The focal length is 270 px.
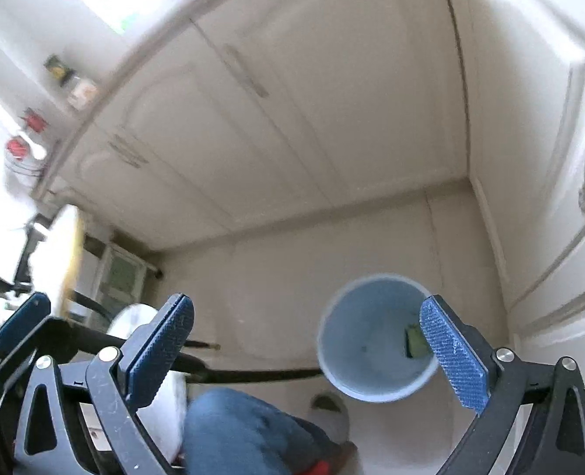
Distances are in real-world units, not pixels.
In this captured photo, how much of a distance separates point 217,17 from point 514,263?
2.353 feet

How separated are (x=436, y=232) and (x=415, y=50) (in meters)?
0.511

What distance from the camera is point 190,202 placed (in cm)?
82.8

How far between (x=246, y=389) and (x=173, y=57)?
938 mm

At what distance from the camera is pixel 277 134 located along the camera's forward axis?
566 millimetres

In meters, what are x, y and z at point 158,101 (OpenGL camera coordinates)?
(-0.297, 0.291, -0.481)

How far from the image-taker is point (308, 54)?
391 millimetres

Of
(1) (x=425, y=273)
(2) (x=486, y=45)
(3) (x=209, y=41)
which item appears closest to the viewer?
(2) (x=486, y=45)

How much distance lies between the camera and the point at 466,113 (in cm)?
44.5

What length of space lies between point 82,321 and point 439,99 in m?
1.441

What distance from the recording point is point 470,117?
0.440 meters

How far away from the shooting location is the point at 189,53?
0.385 meters

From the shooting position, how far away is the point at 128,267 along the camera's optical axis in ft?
3.818

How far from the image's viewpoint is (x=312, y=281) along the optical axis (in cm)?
84.4

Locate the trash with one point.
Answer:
(415,340)

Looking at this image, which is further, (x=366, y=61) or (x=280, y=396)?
(x=280, y=396)

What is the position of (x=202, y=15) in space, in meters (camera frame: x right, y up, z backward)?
(-0.157, 0.367, -0.318)

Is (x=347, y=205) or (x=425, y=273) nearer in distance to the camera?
(x=425, y=273)
